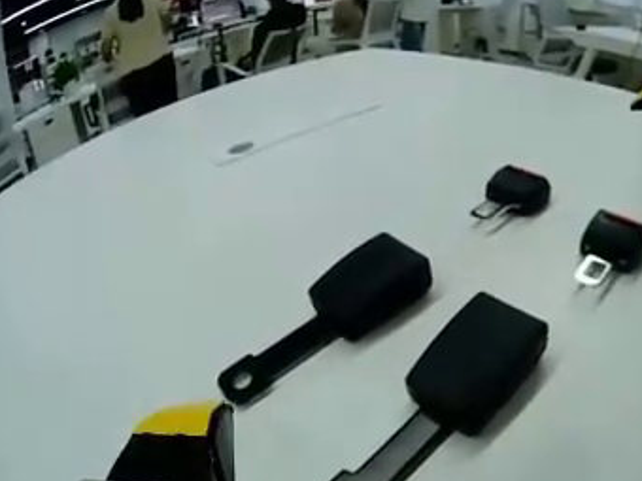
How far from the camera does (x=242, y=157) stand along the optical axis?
0.508 m

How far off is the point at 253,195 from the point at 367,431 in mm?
286

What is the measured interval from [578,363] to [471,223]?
0.156 meters

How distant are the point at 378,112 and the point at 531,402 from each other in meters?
0.485

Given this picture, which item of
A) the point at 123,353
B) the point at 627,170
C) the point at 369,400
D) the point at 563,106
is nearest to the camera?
the point at 369,400

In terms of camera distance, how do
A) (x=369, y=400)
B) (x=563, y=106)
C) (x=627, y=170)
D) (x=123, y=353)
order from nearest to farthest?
(x=369, y=400)
(x=123, y=353)
(x=627, y=170)
(x=563, y=106)

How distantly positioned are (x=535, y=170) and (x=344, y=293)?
25.8cm

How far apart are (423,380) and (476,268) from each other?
0.114 m

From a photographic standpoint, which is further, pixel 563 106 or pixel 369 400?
pixel 563 106

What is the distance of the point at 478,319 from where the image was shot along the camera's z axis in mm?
195

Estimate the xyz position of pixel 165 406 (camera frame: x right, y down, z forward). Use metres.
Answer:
(-0.104, 0.101, 0.224)

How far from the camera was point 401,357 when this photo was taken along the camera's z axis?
22.3cm

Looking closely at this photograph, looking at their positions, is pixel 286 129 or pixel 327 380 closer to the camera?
pixel 327 380

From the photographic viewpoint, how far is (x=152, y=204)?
0.451 m

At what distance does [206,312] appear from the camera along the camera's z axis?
11.29 inches

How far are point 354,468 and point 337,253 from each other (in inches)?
6.75

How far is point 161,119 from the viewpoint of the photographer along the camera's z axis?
0.777m

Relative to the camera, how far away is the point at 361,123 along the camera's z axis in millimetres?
540

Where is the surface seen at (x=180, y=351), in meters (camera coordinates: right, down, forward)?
(-0.101, 0.075, 0.259)

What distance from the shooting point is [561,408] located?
0.167 meters

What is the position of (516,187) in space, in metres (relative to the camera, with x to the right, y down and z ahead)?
(0.167, -0.046, 0.314)

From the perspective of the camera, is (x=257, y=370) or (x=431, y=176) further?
(x=431, y=176)

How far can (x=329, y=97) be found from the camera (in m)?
0.684
